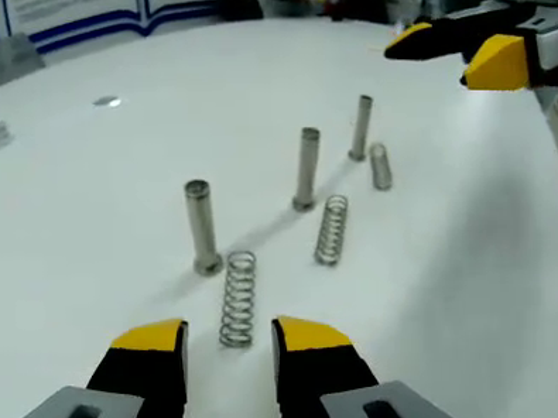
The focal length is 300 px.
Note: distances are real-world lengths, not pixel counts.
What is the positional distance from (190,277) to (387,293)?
4.48 inches

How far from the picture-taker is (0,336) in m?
0.10

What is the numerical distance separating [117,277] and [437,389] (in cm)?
18.7

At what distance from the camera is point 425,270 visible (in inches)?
6.82

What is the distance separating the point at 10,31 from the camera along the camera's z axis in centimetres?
103.3

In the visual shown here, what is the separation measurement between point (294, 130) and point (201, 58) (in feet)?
1.26

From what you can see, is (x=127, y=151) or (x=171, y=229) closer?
(x=171, y=229)

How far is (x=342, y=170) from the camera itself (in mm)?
252

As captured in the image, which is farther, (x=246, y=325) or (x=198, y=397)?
(x=246, y=325)

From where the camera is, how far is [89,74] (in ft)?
1.68

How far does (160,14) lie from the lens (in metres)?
1.80

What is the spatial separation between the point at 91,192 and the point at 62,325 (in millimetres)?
124

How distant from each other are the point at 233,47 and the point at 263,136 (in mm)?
492

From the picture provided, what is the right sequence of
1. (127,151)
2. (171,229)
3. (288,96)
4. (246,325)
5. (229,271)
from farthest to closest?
(288,96)
(127,151)
(171,229)
(229,271)
(246,325)

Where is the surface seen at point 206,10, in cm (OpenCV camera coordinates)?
(-54.9, -168.0, 207.9)

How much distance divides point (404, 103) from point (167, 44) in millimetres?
682

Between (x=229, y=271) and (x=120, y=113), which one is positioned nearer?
(x=229, y=271)

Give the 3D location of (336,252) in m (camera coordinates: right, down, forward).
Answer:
(0.035, 0.026, 0.176)

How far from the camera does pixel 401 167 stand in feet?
0.86

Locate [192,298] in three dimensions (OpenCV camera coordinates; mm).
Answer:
(-45, 49, 152)

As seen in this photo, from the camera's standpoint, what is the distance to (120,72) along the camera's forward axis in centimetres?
49.5

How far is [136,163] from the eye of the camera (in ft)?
0.81

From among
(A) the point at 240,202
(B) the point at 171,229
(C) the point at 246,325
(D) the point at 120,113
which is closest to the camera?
(C) the point at 246,325
